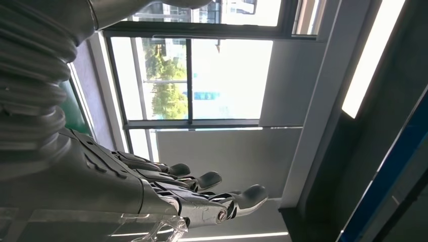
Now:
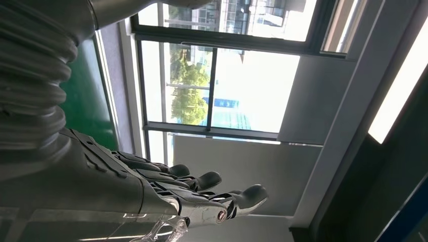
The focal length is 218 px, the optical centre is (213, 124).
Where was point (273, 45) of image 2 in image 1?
[246, 32]
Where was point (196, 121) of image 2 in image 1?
[178, 117]
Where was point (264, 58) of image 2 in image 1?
[238, 46]
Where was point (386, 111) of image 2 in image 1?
[356, 87]
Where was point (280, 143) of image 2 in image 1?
[262, 128]
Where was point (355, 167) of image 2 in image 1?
[334, 144]
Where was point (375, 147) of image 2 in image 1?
[350, 123]
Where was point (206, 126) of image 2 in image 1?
[187, 119]
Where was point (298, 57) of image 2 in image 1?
[271, 42]
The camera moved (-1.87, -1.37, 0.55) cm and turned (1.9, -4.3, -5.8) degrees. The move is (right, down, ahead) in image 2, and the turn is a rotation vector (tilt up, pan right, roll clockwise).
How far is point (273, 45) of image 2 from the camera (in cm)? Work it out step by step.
In image 1: (246, 32)
Lens distortion: small
With the camera's turn undone = (246, 32) rotated by (-1.9, 4.3, 5.8) degrees = (271, 44)
Disparity in x = 271 − 273 = -2 px, too small to triangulate
Depth by eye ≈ 199.1 cm
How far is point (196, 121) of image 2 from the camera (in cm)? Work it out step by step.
In image 1: (178, 117)
Lens distortion: small
With the camera's turn undone = (178, 117) rotated by (-1.9, 4.3, 5.8) degrees = (195, 122)
Disparity in x = 195 − 196 = -1 px, too small to triangulate
Depth by eye ≈ 240.3 cm
